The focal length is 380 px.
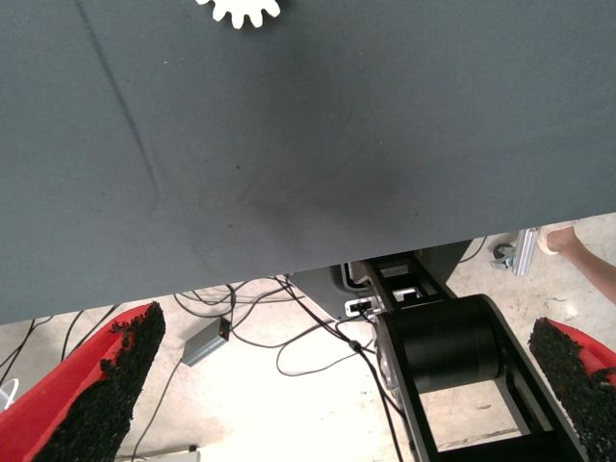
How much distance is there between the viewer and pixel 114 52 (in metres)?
0.167

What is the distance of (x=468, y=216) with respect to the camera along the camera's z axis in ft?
0.773

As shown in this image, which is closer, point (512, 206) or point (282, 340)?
point (512, 206)

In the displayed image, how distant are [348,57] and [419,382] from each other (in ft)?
1.441

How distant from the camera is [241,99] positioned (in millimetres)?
184

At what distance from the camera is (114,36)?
16.3 cm

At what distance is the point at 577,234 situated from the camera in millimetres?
1319

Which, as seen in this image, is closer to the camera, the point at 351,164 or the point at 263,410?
the point at 351,164

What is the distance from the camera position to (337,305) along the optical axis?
3.326 feet

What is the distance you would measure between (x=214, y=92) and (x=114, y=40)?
4.7 centimetres

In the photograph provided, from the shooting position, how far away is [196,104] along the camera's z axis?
0.601 feet

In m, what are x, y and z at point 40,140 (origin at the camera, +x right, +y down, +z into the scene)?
(-0.136, -0.047, 0.184)

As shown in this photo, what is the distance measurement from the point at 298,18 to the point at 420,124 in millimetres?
81

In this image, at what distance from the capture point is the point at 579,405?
0.077m

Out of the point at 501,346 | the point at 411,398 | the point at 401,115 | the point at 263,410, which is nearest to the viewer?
the point at 401,115

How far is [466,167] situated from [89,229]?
221 millimetres

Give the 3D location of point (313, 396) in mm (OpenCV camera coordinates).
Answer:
(-6, 752, 1740)

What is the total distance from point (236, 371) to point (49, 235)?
151.5 centimetres

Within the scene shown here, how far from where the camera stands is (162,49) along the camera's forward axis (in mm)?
169

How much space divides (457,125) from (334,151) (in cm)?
6.9

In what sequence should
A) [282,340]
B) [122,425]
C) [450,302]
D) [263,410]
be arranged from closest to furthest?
[122,425], [450,302], [282,340], [263,410]

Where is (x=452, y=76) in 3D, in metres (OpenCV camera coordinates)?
(0.070, -0.080, 0.188)

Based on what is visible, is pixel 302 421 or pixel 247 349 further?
pixel 302 421
